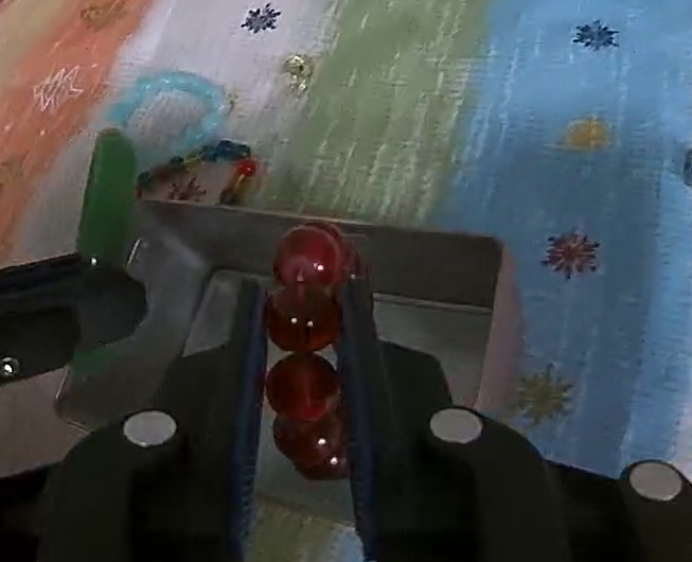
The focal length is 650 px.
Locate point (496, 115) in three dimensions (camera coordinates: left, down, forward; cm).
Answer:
(-7.3, -7.7, 29.9)

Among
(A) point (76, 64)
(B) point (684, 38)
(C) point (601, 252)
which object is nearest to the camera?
(C) point (601, 252)

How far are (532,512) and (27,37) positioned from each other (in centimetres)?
49.1

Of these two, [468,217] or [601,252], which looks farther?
[468,217]

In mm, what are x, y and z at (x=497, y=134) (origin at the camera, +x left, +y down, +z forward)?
(-72, -67, 295)

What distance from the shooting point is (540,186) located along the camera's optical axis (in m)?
0.28

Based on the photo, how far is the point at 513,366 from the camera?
0.24 metres

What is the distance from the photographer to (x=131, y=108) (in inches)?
14.32

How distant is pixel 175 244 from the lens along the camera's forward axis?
10.48 inches

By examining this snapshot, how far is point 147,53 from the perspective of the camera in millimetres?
380

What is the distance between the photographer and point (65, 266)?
6.01 inches

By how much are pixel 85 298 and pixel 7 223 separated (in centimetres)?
25.3

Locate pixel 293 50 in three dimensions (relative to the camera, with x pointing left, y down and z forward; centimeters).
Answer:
(3.0, -13.0, 35.1)

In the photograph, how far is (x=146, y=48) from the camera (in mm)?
382

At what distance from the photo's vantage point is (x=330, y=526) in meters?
0.25

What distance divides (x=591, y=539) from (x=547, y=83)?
26.4cm

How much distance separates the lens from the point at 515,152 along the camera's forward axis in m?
0.29

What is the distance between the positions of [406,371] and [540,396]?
158mm

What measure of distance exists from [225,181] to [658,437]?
0.24m

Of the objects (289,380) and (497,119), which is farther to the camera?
(497,119)

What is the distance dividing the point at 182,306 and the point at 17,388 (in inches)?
4.50

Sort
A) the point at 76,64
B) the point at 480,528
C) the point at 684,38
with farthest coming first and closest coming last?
the point at 76,64 → the point at 684,38 → the point at 480,528

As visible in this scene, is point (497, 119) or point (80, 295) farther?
point (497, 119)
